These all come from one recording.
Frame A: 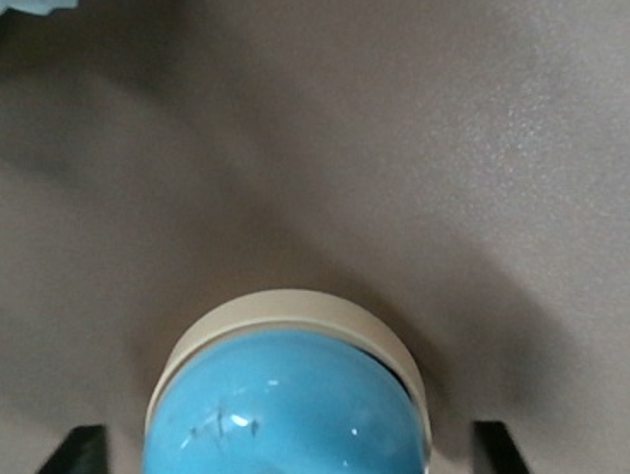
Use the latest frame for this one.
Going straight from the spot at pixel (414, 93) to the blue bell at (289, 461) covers 75 mm.
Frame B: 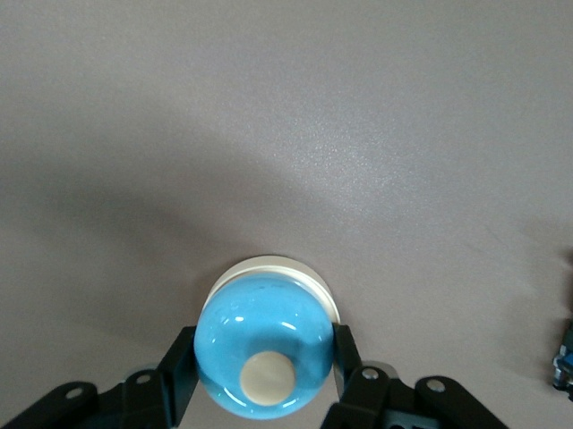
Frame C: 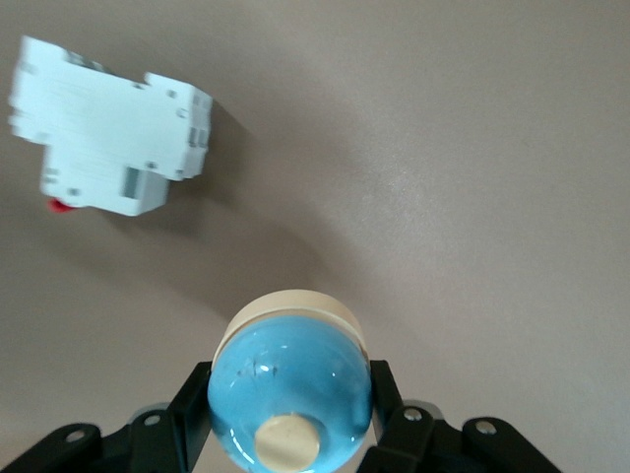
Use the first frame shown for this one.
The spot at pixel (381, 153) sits 137 mm from the camera.
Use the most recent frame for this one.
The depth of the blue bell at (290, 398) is 113 mm.
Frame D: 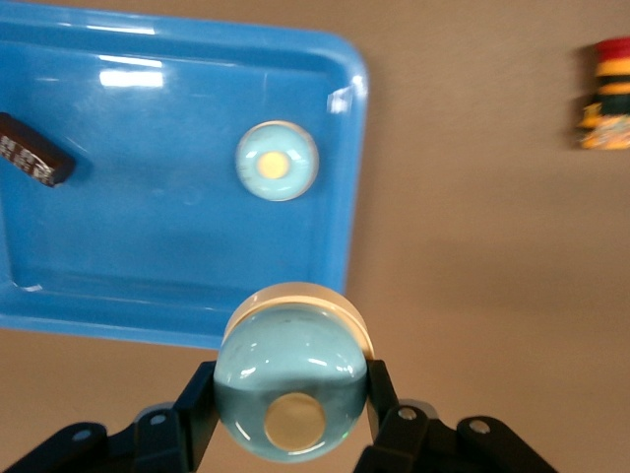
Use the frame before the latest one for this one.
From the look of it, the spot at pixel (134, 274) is 219 mm from the camera.
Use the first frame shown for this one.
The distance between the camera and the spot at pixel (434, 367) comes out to 153 mm.
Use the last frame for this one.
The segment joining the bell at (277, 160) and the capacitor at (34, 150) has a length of 192 mm.
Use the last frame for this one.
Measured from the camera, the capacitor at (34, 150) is 293 mm away.
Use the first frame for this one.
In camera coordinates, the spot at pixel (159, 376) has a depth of 157 mm.
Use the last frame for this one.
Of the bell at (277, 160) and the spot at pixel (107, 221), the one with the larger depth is the spot at pixel (107, 221).
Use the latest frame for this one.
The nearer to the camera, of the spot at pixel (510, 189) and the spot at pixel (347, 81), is the spot at pixel (347, 81).
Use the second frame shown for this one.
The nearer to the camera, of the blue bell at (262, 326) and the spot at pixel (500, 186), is the blue bell at (262, 326).
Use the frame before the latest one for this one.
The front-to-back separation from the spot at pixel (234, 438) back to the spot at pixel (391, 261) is 102 mm.
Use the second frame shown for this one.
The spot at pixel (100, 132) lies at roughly 143 mm from the camera.
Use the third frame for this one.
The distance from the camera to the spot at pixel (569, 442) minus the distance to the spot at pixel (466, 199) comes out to 38 mm.
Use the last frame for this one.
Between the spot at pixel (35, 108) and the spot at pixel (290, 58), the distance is 214 mm.
